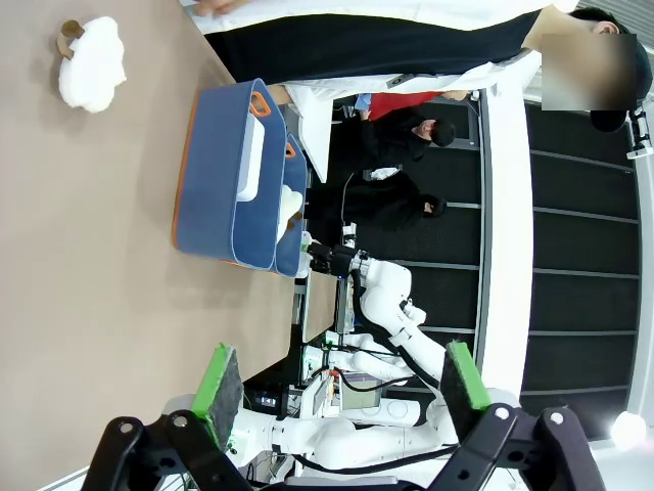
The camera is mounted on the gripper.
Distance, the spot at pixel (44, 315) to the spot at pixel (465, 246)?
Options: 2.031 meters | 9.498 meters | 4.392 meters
4.392 meters
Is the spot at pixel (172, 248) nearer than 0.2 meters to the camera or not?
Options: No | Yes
No
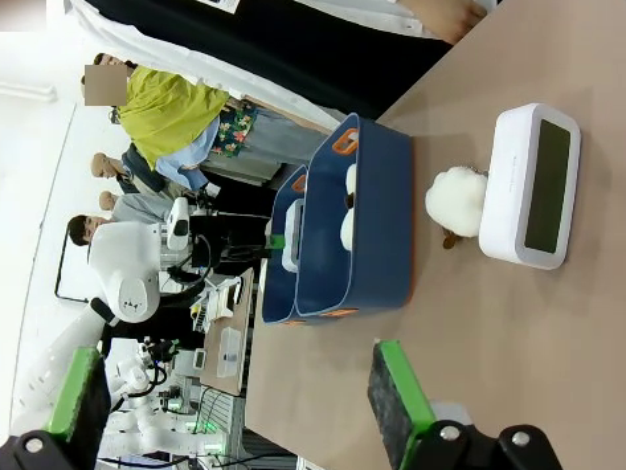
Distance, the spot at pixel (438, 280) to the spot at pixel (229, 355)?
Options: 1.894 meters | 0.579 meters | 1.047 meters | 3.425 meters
1.894 meters
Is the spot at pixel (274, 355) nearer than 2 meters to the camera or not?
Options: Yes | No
Yes
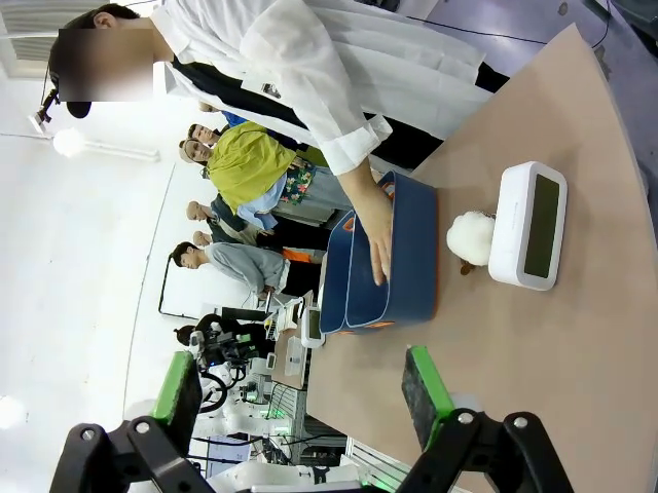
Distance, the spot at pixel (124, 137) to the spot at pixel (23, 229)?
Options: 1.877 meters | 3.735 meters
1.877 meters
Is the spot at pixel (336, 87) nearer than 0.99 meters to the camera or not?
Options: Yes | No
Yes
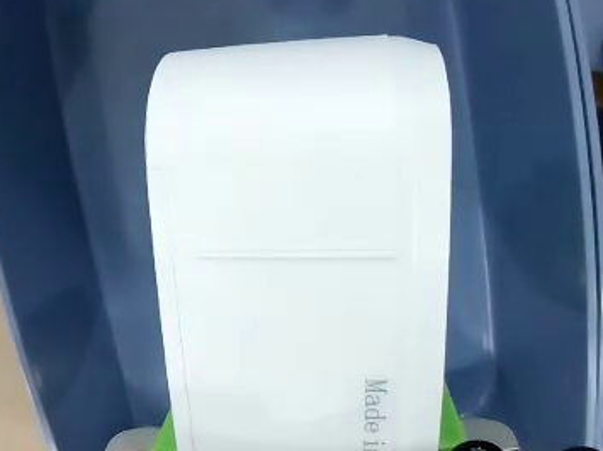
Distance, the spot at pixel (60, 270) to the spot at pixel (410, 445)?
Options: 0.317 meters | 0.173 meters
0.173 meters
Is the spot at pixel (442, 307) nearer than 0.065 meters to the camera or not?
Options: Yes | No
No
